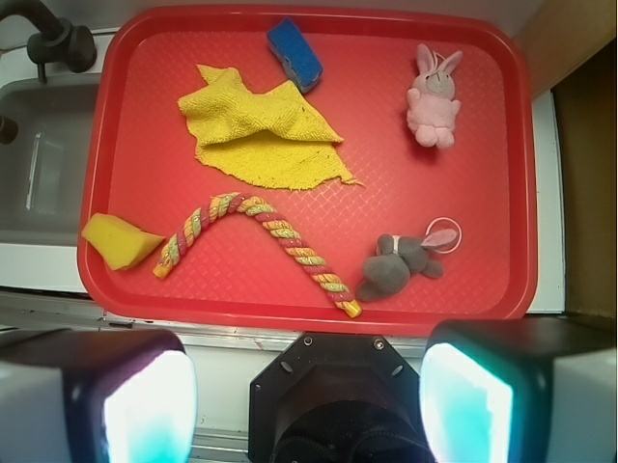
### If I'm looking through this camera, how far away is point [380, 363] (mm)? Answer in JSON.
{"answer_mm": 262}

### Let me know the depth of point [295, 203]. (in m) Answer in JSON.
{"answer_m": 0.291}

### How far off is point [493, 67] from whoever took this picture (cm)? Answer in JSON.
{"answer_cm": 29.8}

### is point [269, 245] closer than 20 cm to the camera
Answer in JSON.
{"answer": false}

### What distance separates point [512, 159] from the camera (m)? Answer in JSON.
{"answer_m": 0.287}

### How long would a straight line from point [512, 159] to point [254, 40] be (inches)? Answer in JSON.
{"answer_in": 10.7}

